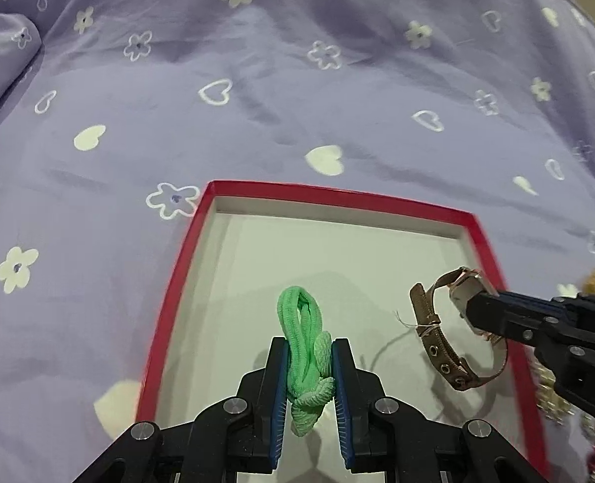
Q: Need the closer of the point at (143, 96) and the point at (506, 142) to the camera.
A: The point at (143, 96)
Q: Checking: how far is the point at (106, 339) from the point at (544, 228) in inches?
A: 15.9 inches
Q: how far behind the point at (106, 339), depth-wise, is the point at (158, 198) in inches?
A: 2.7 inches
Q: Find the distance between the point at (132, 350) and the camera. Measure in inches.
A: 5.8 inches
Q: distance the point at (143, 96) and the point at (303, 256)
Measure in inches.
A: 10.2 inches
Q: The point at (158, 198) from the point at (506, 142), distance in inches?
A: 16.5 inches
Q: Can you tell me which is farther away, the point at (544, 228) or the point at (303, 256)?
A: The point at (544, 228)
